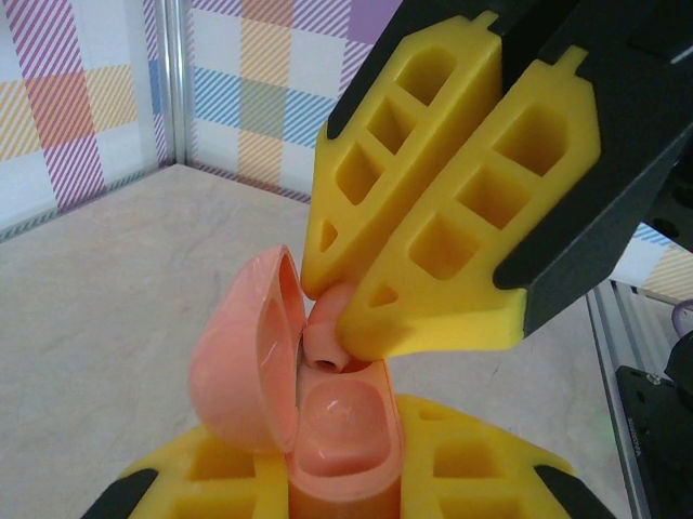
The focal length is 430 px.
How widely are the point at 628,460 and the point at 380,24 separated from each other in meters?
0.598

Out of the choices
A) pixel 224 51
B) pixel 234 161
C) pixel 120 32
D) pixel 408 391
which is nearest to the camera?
pixel 408 391

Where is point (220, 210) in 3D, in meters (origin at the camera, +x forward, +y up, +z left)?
(0.650, 0.077, 0.183)

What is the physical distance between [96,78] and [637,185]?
71.5 centimetres

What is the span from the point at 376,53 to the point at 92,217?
1.980 feet

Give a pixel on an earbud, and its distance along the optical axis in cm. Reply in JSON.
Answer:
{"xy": [325, 337], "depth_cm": 8.9}

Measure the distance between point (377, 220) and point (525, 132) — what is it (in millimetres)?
31

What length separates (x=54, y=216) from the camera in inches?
23.69

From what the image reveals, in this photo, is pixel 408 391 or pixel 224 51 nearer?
pixel 408 391

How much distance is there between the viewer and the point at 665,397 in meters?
0.423

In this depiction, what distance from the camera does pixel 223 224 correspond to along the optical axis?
61.8cm

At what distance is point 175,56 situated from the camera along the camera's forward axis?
0.700 meters

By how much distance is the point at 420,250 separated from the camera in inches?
3.18

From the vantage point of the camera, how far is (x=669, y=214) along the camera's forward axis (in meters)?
0.101

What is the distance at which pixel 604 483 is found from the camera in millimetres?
360

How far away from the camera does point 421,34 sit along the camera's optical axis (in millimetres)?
85

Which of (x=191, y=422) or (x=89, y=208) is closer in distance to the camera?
(x=191, y=422)

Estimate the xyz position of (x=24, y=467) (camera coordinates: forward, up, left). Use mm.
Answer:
(302, -148, 226)
